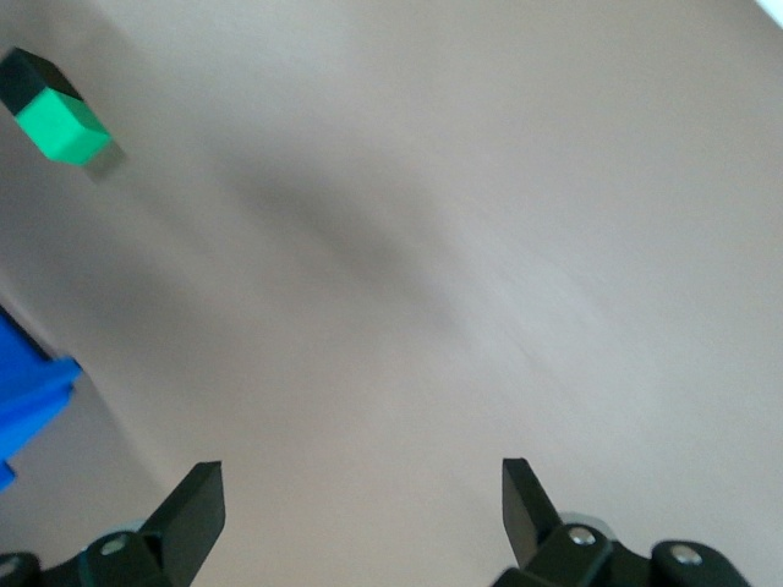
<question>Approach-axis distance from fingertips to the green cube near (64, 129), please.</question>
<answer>18.8 centimetres</answer>
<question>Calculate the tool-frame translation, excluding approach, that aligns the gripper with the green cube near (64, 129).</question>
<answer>Left: 22.0 centimetres and up: 15.7 centimetres</answer>
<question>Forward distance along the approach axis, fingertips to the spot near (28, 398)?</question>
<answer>17.2 centimetres</answer>
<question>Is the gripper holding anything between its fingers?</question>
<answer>No, there is nothing between the gripper's fingers.</answer>
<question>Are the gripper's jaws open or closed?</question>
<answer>Open</answer>
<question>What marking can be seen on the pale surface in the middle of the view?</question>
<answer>A soft, dark, blurry shadow</answer>
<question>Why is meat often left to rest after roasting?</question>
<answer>Resting helps the meat keep more of its juices when it is sliced.</answer>
